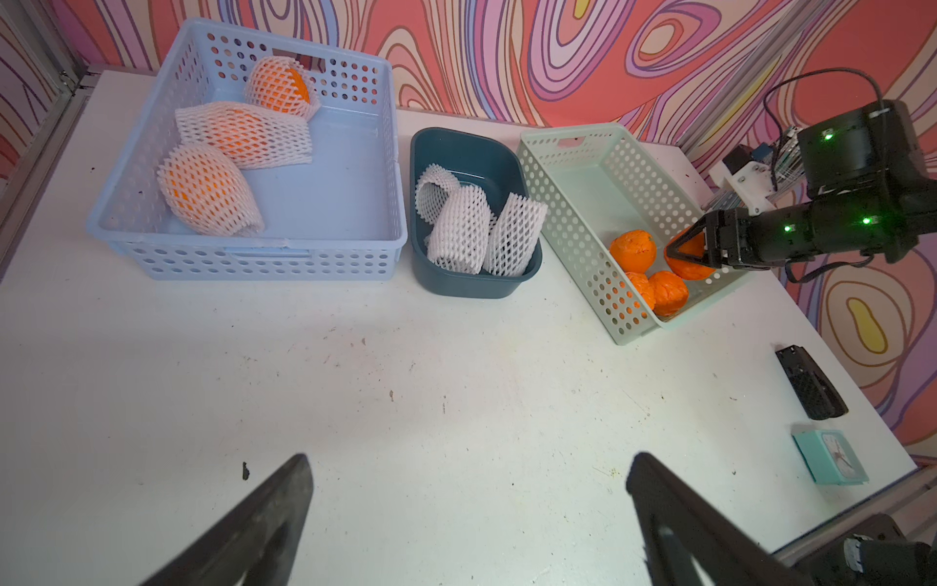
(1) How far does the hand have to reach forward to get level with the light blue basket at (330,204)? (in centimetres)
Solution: 37 cm
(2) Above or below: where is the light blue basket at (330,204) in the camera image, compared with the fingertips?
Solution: above
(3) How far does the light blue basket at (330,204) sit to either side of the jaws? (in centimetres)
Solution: 19 cm left
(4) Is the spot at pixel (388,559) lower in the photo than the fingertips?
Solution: yes
